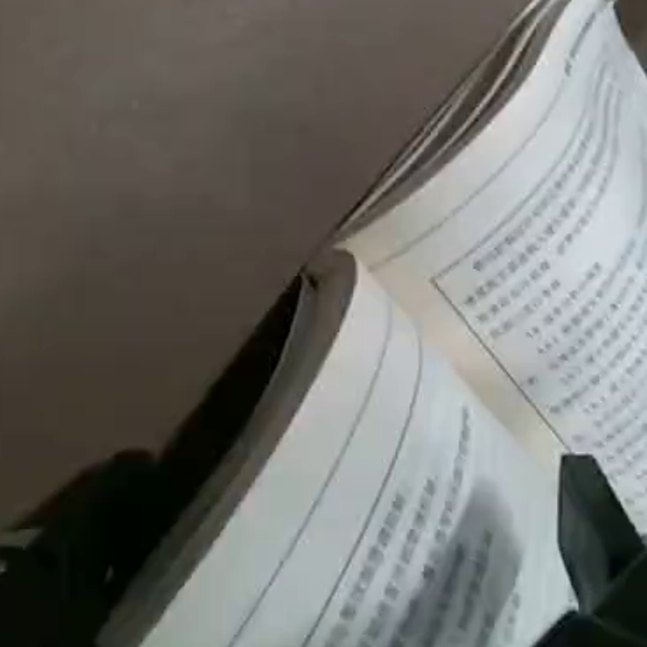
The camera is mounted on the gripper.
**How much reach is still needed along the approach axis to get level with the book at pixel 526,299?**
approximately 40 millimetres

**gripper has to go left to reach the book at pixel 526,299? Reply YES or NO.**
NO

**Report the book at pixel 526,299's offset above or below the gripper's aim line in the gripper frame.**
30 millimetres up

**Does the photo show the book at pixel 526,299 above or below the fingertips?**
above

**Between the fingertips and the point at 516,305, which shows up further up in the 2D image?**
the point at 516,305

